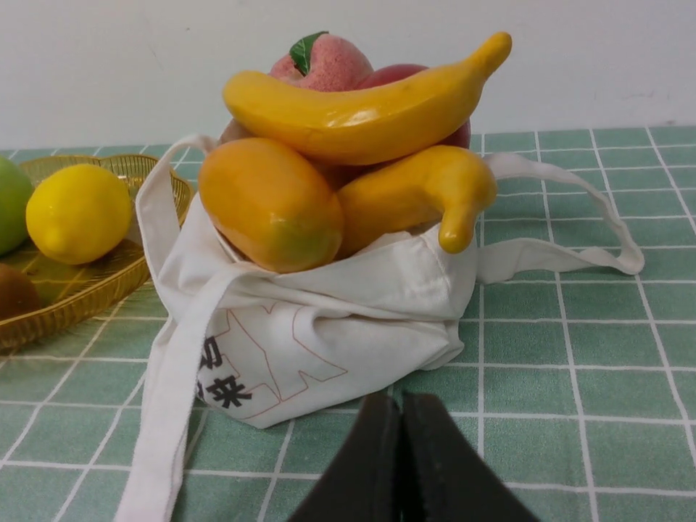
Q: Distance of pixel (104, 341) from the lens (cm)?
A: About 41.2 cm from the camera.
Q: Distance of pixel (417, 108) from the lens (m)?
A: Approximately 0.320 m.
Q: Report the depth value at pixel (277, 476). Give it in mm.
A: Its depth is about 314 mm.
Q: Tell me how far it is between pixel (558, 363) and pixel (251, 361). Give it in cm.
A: roughly 17.2 cm
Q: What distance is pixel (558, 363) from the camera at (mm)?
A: Approximately 365 mm.
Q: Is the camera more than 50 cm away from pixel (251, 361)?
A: no
